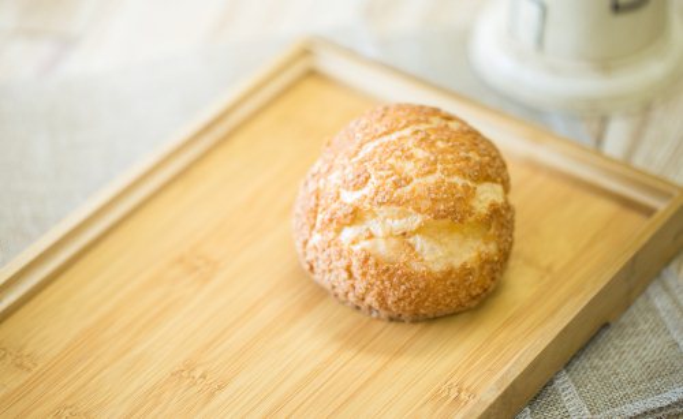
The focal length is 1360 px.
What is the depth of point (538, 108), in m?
0.605
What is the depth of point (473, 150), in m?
0.495
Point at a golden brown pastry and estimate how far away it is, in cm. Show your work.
Position in the image: (406, 213)
Opposite edges: (297, 238), (507, 191)
Size in pixels = sqrt((507 - 297)^2 + (238 - 191)^2) = 215 px
Real size ≈ 7.7 cm
Depth = focal length * real size / size in pixels = 1360 * 7.7 / 215 = 48.7 cm
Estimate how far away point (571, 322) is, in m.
0.472
